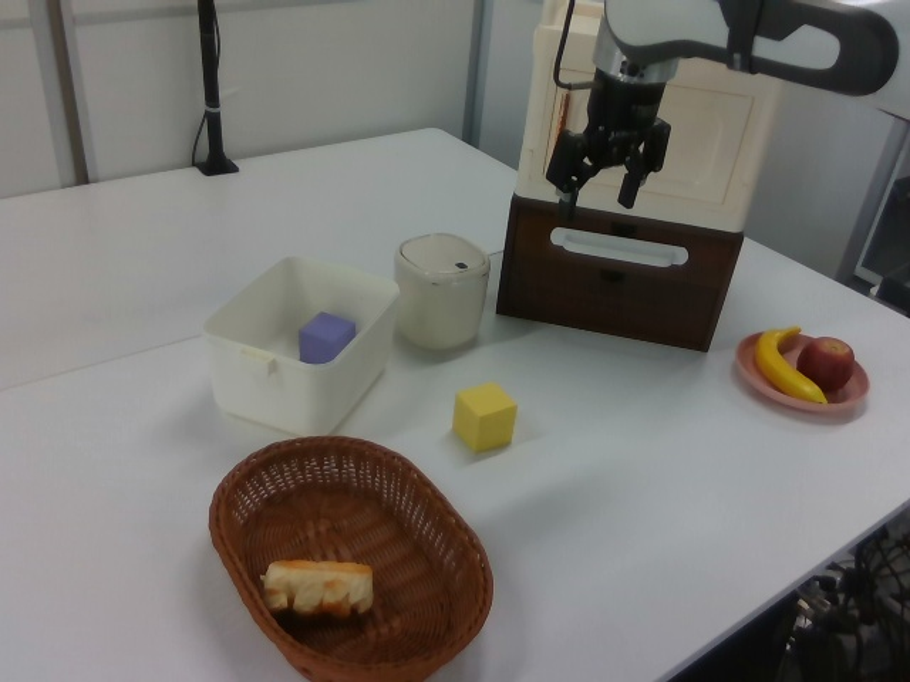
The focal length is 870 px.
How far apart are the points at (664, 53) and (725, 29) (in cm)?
6.1
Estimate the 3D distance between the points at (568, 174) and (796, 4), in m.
0.327
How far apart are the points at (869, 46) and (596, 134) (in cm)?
34.1
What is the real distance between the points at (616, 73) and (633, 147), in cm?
10.1
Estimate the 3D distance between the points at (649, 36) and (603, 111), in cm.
18.5
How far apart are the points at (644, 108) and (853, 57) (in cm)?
29.3
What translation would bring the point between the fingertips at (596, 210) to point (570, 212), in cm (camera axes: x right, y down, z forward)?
-3.5, 0.7, -3.8
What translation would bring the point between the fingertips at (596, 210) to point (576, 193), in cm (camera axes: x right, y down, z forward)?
-3.0, -1.1, -5.1
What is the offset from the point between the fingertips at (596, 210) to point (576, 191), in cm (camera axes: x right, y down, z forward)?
-3.1, -1.3, -5.6
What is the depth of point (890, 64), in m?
0.607
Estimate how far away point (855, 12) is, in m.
0.609
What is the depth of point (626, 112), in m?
0.891
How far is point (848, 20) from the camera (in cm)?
61.1
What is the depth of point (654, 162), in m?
0.991
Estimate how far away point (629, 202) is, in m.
1.017
